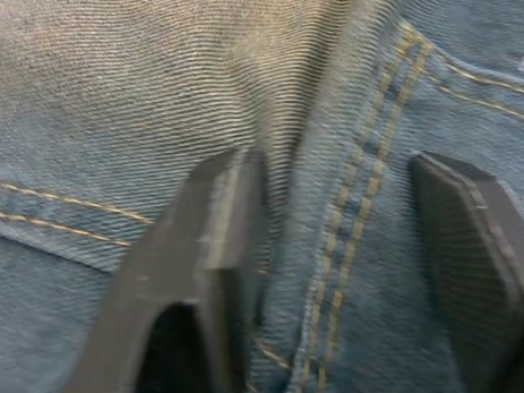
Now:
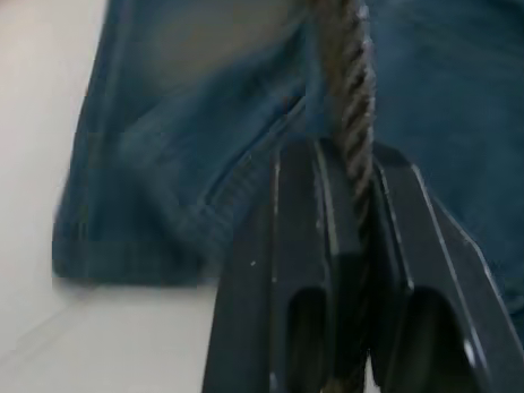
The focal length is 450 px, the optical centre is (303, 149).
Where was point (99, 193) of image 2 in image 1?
out of view
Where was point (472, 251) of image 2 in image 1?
on the gripper
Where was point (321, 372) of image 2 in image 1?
on the gripper
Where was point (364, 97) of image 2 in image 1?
moved
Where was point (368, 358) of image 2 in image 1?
on the gripper
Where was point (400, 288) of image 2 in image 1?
on the gripper
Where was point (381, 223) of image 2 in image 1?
on the gripper
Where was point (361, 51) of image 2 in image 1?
moved
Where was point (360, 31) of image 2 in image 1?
moved
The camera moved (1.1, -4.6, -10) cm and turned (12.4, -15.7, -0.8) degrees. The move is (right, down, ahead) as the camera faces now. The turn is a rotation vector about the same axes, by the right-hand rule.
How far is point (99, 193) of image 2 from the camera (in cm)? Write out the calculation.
In image 1: out of view, so can't triangulate
Depth by eye ≈ 26.2 cm
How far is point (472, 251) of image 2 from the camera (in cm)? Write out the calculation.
In image 1: it moves with the camera, so can't triangulate
Depth by eye ≈ 6.3 cm
